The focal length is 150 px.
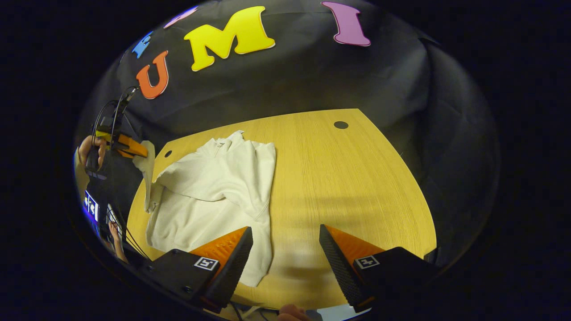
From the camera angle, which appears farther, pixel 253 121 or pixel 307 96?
pixel 253 121

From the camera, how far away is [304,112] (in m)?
0.623

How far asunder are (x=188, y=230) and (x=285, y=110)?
24.86 inches

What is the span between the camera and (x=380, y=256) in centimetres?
6.1

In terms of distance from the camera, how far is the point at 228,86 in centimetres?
47.8

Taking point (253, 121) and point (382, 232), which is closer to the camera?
point (382, 232)

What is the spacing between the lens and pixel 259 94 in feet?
1.736

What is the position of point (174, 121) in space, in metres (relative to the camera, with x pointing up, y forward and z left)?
(0.273, 0.583, 0.628)

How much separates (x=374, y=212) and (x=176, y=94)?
2.940 feet

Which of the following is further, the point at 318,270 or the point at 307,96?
the point at 307,96

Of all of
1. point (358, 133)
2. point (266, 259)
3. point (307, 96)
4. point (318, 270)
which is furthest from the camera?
point (307, 96)

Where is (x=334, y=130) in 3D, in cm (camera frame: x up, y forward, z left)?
(14.0, 49.1, -17.6)

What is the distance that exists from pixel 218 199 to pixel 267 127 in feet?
1.239

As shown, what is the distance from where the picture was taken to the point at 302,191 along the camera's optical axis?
0.330 m

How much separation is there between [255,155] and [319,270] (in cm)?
35.7

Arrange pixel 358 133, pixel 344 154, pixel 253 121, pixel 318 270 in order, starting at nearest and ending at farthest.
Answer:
pixel 318 270 → pixel 344 154 → pixel 358 133 → pixel 253 121

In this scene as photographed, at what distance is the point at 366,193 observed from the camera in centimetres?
29.6

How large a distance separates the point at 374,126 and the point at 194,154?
0.745 m

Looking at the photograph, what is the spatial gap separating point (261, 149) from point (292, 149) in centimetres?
9.8

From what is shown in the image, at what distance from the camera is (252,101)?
557 mm

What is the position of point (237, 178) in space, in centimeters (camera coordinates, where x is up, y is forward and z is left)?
(-4.2, 35.6, 12.9)

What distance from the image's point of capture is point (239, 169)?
36.2 cm

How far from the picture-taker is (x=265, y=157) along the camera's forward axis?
40.0 cm
